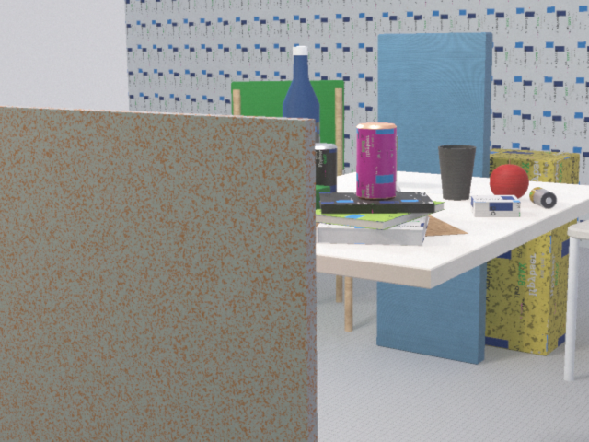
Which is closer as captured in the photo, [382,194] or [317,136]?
[382,194]

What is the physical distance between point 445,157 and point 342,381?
1.163m

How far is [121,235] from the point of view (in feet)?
3.978

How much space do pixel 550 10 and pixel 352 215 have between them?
3424 millimetres

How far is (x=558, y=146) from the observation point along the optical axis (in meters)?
4.686

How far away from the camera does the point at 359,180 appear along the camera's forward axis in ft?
5.209

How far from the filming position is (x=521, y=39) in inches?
186.48

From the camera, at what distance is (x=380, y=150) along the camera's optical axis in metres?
1.561

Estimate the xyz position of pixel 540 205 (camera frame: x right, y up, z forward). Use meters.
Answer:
(0.459, 0.028, 1.805)

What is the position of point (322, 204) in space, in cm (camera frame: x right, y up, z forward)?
(4.5, 2.6, 155.0)

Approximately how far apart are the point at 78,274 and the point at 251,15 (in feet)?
15.981

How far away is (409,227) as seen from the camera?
150.1cm

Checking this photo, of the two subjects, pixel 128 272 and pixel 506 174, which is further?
pixel 506 174

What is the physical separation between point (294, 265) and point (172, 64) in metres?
5.622

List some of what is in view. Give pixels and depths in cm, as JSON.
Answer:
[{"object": "can", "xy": [376, 161], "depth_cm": 156.4}, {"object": "book", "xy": [366, 206], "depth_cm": 154.9}]

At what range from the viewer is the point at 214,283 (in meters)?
1.139

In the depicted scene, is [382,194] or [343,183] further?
[343,183]

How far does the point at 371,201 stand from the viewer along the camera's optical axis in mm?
1577
